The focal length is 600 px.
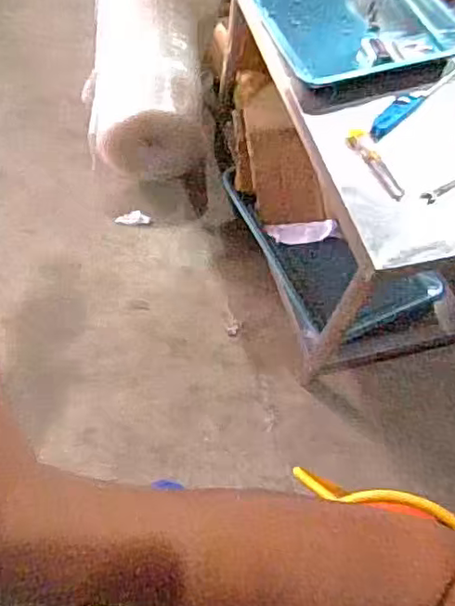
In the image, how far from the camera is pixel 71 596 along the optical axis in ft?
0.779

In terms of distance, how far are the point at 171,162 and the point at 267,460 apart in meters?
0.885

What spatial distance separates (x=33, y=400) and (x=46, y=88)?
3.714 ft

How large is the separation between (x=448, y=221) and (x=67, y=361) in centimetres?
105.0

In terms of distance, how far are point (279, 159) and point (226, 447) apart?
0.774 metres

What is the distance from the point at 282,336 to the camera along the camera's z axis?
5.310 feet

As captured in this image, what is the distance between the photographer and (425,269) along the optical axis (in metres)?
1.566

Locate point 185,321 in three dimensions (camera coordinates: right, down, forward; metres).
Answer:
(-0.121, 0.051, 1.699)

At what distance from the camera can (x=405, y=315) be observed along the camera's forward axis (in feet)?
5.281

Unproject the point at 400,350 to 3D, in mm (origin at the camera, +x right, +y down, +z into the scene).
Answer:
(457, 122, 1641)

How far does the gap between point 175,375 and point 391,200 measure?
2.617 feet

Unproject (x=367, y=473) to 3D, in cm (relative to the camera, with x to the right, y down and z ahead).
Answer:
(32.6, 39.8, 147.8)

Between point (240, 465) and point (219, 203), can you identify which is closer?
point (240, 465)

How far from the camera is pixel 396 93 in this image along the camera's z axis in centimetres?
111.5

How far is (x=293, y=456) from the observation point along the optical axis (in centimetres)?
150.5

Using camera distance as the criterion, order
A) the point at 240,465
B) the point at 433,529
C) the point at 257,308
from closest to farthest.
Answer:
the point at 433,529, the point at 240,465, the point at 257,308

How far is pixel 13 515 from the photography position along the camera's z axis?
0.703 ft

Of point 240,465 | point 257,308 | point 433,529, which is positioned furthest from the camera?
point 257,308

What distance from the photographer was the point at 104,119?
1.683 m

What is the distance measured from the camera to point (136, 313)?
1.714 metres

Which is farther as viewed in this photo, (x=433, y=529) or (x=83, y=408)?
(x=83, y=408)

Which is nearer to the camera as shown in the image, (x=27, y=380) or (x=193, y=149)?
(x=27, y=380)

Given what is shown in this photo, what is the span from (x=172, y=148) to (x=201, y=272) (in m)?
0.377
